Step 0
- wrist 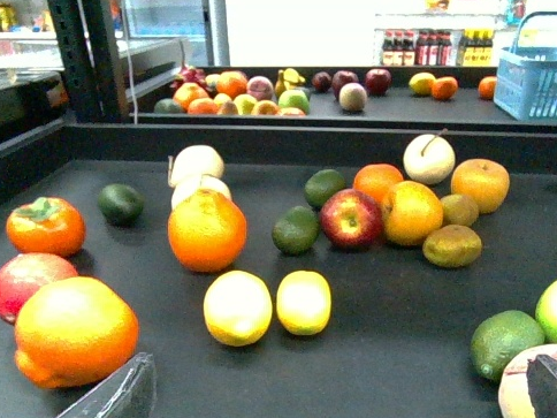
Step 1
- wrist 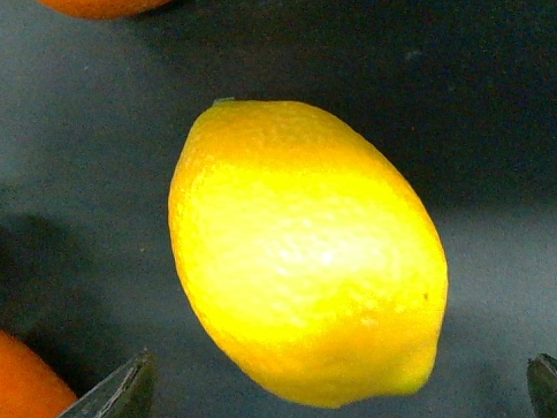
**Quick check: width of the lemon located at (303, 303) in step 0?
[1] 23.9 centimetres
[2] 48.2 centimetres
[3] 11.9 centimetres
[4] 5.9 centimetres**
4

